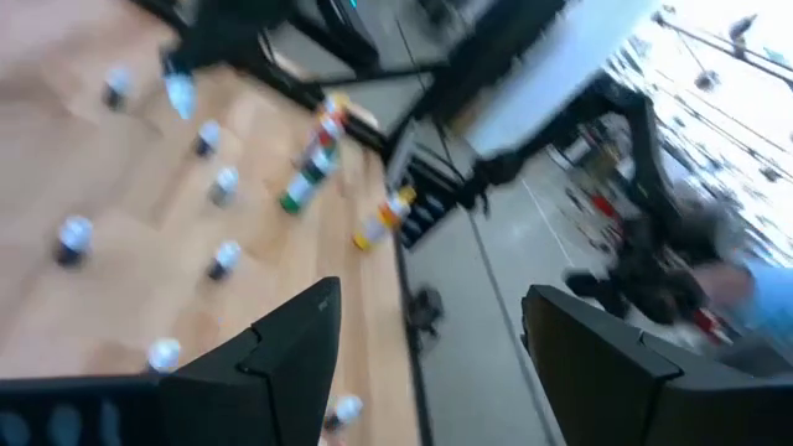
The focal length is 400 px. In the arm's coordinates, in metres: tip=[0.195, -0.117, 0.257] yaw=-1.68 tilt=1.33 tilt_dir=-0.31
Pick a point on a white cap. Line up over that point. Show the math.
White cap: pixel (166, 348)
Where the gripper would land: below the image
Error right in the image ≈ -0.040 m
Error up in the image ≈ 0.097 m
Image right, in the arm's axes = (cos(yaw), sin(yaw)) = (cos(-1.68), sin(-1.68)) = (-0.109, -0.994)
Image up, in the arm's axes = (-sin(yaw), cos(yaw)) = (0.994, -0.109)
Move = error right × image right + error up × image up = -0.040 × (-0.109, -0.994) + 0.097 × (0.994, -0.109) = (0.101, 0.029) m
Goal = tip + move = (0.195, -0.117) + (0.101, 0.029) = (0.296, -0.088) m
Length of the move = √(0.101² + 0.029²) = 0.105 m
Lined up to begin with (within 0.02 m)? 0.105 ≥ 0.02, so no
